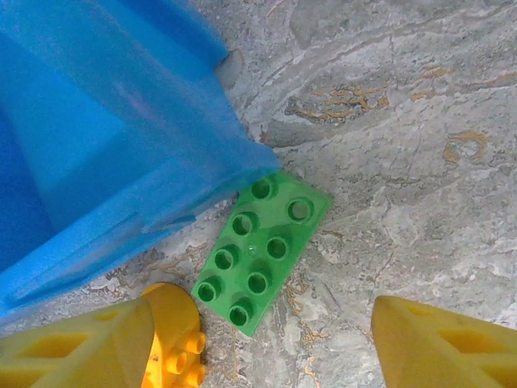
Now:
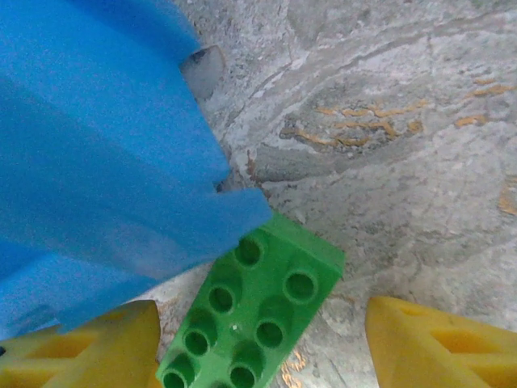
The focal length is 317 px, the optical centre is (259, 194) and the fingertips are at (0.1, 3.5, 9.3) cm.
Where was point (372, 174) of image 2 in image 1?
[353, 137]
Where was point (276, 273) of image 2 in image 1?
[281, 204]
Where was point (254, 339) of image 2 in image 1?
[265, 254]
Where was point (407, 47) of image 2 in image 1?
[375, 45]
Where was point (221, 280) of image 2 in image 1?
[241, 213]
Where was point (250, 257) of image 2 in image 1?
[262, 194]
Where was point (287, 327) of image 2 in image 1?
[289, 243]
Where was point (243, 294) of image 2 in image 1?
[257, 222]
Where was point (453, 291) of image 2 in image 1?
[414, 222]
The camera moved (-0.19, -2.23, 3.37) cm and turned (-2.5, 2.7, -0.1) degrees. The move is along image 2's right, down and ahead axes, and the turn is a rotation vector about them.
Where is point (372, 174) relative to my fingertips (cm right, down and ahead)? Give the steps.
Match in image 1: (353, 137)
Lens distortion: small
Corrected for the turn = (353, 137) rotated by (2.5, -2.7, 0.1) degrees = (338, 124)
Shift in y = 124 − 174 = -50 px
Pixels from centre = 124 − 194 = -70 px
Depth = (focal length × move down − pixels from centre × move ahead) / shift = (317 × (-2.23) − (-70) × 3.37) / (-50) = (-706.91 − (-235.9)) / (-50) = -471.01 / (-50) = 9.4 cm
Right of the camera = (x − centre x) × depth / focal length = (372 − 259) × 9.4 / 317 = 3.4 cm
Down from the camera = (y − centre y) × depth / focal length = (174 − 194) × 9.4 / 317 = -0.6 cm
From the fingertips = (right, down, depth) − fingertips = (3.4, -0.6, 9.4) − (0.1, 3.5, 9.3) = (3.3, -4.1, 0.1) cm
Is that point where the fingertips would close? no
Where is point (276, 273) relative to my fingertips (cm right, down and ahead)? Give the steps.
Match in image 1: (281, 204)
Lens distortion: small
Corrected for the turn = (281, 204) rotated by (2.5, -2.7, 0.1) degrees = (266, 190)
Shift in y = 190 − 273 = -83 px
Pixels from centre = 190 − 194 = -4 px
Depth = (focal length × move down − pixels from centre × move ahead) / shift = (317 × (-2.23) − (-4) × 3.37) / (-83) = (-706.91 − (-13.48)) / (-83) = -693.43 / (-83) = 8.4 cm
Right of the camera = (x − centre x) × depth / focal length = (276 − 259) × 8.4 / 317 = 0.5 cm
Down from the camera = (y − centre y) × depth / focal length = (273 − 194) × 8.4 / 317 = 2.1 cm
From the fingertips = (right, down, depth) − fingertips = (0.5, 2.1, 8.4) − (0.1, 3.5, 9.3) = (0.4, -1.4, -0.9) cm
Is that point where the fingertips would close? maybe
